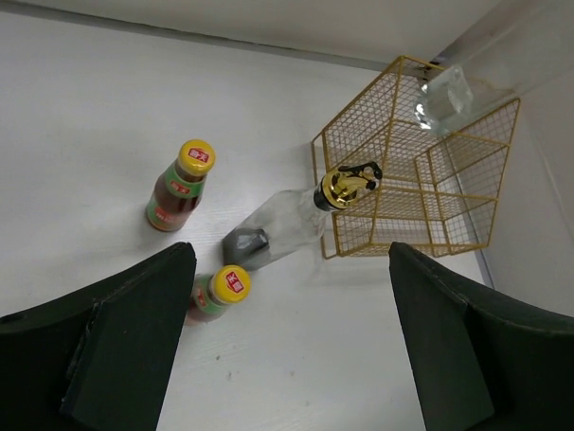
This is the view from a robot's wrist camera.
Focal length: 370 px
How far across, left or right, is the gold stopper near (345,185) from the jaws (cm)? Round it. 4 cm to the right
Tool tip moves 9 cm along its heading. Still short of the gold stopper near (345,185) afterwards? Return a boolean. true
